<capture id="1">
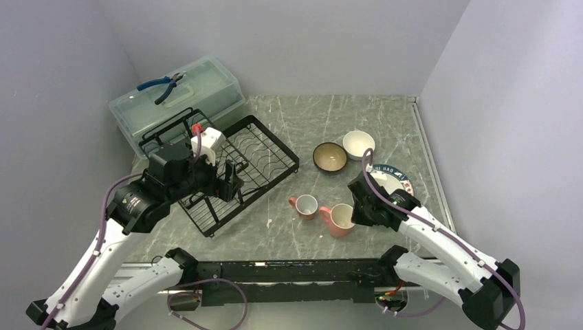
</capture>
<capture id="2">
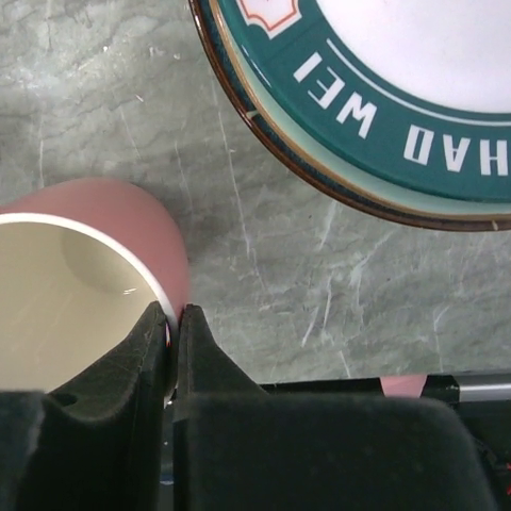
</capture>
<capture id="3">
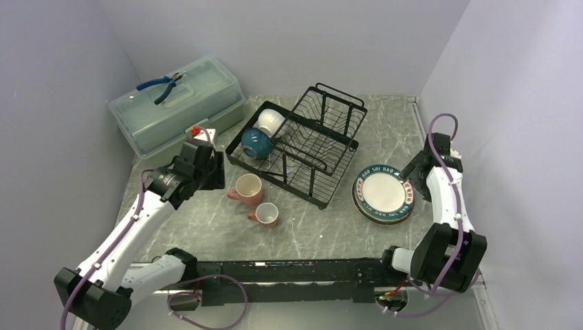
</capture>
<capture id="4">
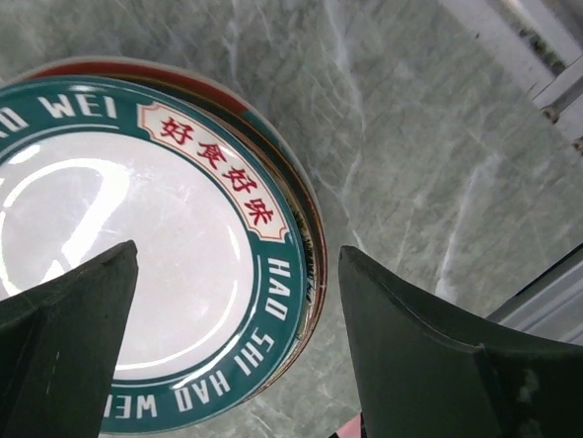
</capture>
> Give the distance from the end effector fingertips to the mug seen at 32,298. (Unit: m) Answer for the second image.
about 0.071 m
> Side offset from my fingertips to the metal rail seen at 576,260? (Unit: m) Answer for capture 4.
0.207 m right
